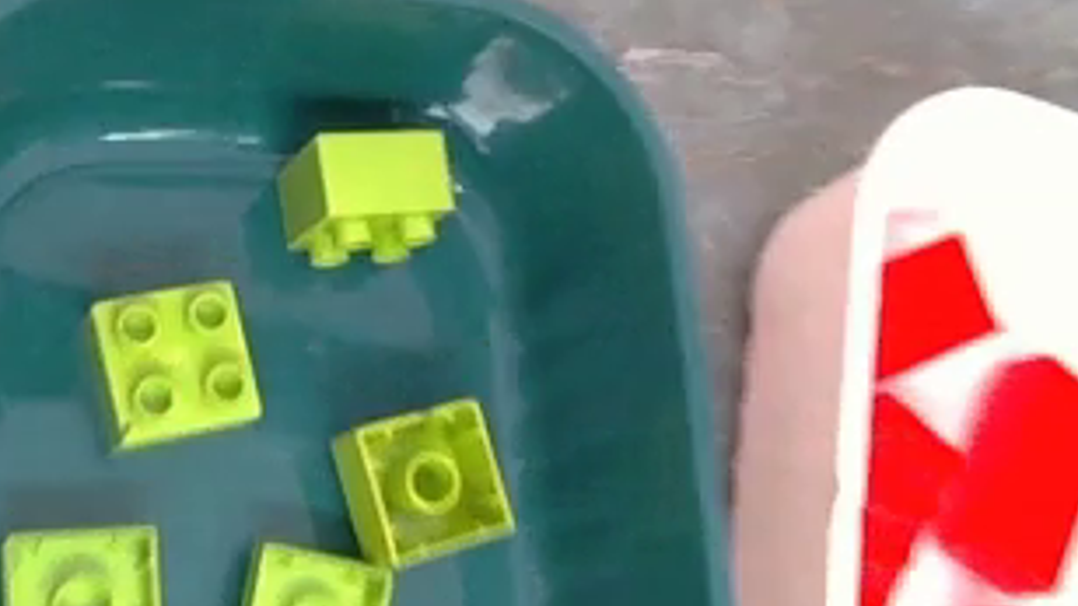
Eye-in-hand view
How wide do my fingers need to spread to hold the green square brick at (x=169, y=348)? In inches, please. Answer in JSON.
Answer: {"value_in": 1.2}
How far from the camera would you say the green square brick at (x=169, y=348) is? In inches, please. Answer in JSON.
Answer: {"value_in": 11.8}
